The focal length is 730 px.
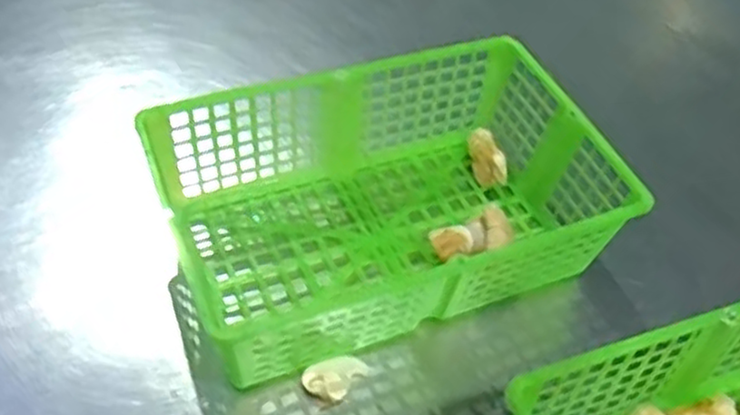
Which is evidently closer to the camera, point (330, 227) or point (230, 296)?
point (230, 296)

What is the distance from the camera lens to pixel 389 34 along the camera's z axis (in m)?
0.855

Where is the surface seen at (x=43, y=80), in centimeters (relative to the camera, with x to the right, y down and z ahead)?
(-32.7, -12.7, 73.0)

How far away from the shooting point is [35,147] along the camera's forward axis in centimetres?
66.3

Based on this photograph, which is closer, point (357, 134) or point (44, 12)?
point (357, 134)

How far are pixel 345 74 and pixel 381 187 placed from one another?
10.8 centimetres

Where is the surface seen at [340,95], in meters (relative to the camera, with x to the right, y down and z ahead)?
(-0.025, -0.096, 0.630)

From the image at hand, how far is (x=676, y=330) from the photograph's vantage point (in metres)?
0.478

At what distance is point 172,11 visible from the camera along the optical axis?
0.832 metres

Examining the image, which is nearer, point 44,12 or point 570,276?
point 570,276

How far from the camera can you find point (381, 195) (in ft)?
2.150

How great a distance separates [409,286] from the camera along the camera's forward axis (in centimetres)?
49.9

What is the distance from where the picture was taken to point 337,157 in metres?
0.670

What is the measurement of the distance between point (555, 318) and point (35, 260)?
1.387 feet

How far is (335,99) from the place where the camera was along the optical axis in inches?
24.79

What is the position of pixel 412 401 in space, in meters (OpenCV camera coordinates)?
(0.031, 0.143, 0.536)

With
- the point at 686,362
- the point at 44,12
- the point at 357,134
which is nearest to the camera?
the point at 686,362

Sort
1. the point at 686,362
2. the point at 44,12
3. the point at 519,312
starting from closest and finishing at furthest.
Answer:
the point at 686,362, the point at 519,312, the point at 44,12

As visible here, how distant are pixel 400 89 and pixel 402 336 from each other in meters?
0.222

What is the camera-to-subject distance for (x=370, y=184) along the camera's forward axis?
661mm

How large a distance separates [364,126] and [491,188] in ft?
0.430

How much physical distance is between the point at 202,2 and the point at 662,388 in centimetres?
63.4

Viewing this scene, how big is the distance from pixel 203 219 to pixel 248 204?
41 millimetres
